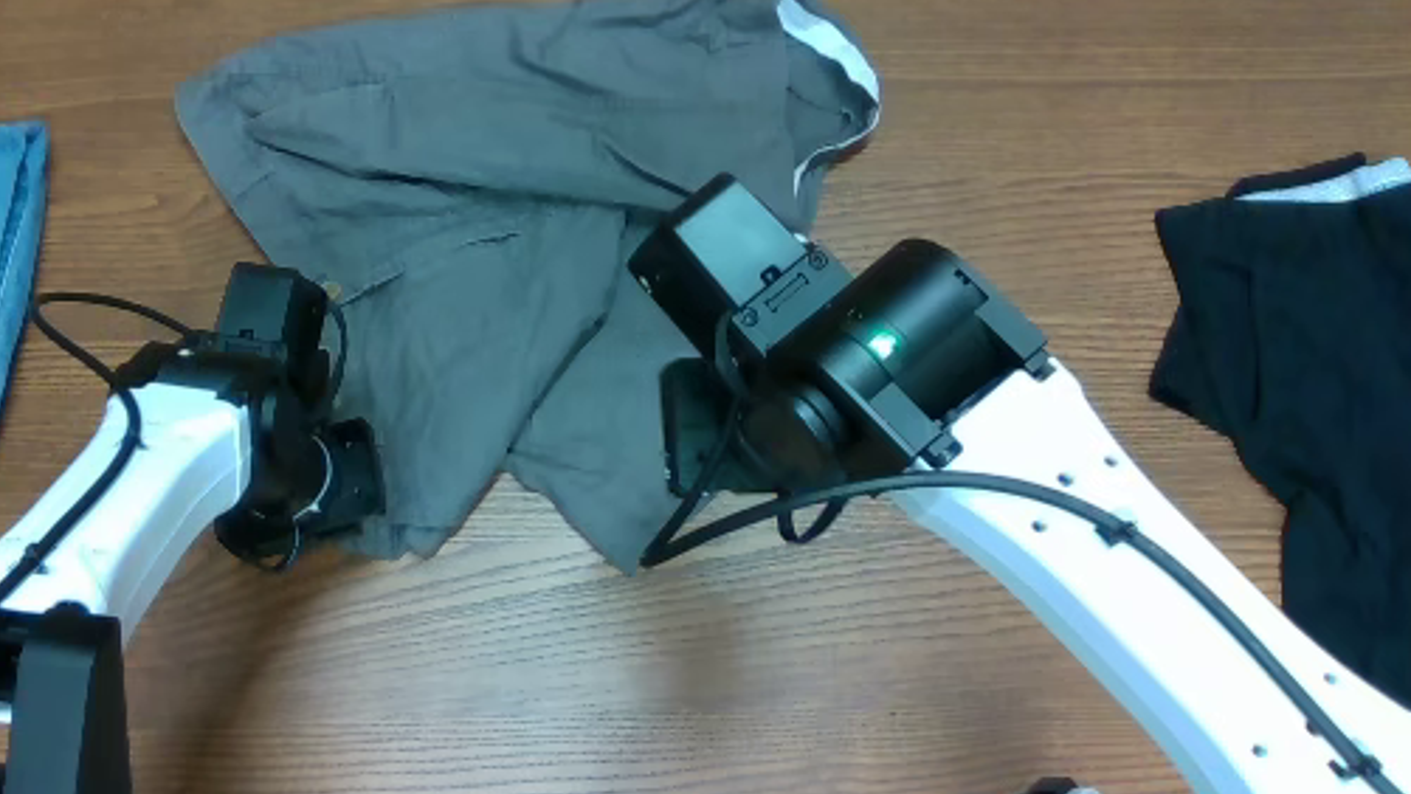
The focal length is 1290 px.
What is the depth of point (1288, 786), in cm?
39.2
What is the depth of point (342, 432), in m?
0.81
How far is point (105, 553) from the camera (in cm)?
49.2
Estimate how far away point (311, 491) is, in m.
0.76
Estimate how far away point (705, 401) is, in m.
0.62
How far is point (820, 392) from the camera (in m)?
0.45
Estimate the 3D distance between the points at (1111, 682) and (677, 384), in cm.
24.5
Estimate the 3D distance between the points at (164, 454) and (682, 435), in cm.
23.9
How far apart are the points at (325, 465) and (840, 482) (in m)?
0.32
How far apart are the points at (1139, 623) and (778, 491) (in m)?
0.23
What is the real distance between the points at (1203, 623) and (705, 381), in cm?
26.3
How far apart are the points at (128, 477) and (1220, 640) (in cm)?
41.2
